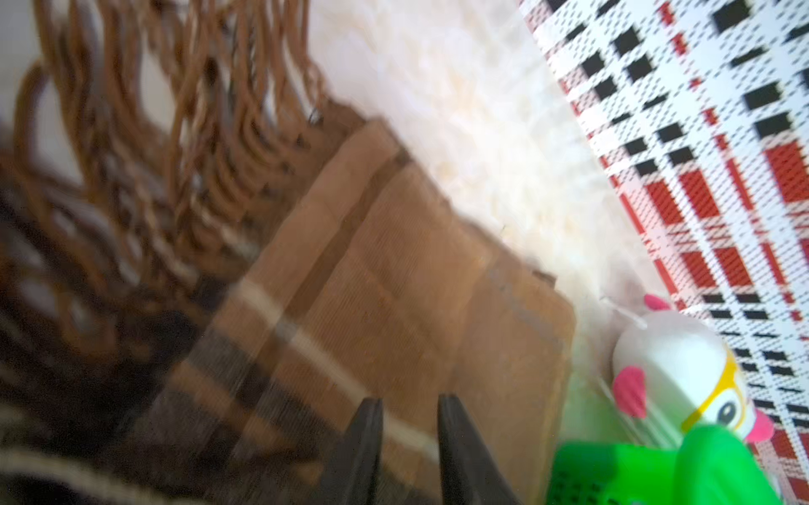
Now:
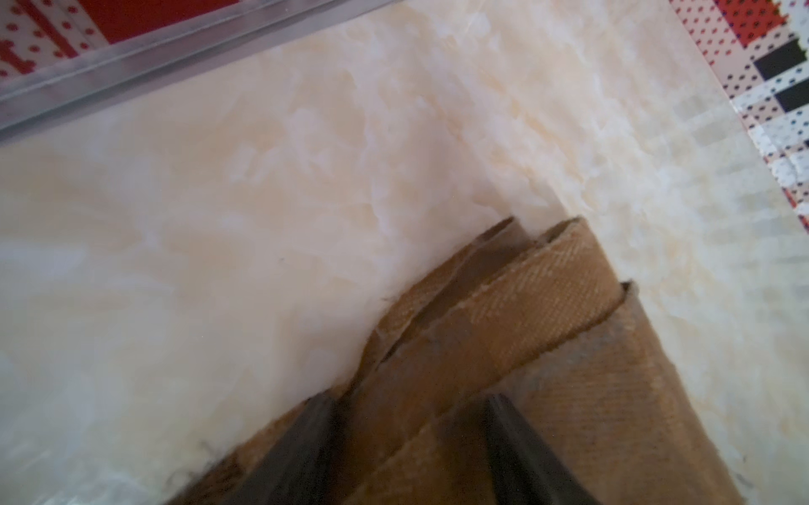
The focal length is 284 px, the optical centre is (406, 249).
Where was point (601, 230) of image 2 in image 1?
[396, 52]
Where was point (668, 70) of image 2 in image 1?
out of view
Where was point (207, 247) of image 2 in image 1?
out of view
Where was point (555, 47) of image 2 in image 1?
out of view
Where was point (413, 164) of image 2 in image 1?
out of view
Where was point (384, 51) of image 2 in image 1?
out of view
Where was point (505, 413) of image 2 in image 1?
on the gripper
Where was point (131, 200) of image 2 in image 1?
out of view
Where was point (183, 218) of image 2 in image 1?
out of view
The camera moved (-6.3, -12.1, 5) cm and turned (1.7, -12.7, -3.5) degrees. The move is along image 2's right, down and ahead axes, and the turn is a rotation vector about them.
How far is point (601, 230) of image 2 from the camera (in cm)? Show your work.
Match in image 1: (396, 52)
Lens distortion: small, but non-square pixels can throw off triangulation
Depth ≈ 16.1 cm
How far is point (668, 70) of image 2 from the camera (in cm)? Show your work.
Match in image 1: out of view, so can't triangulate
Depth ≈ 22.1 cm
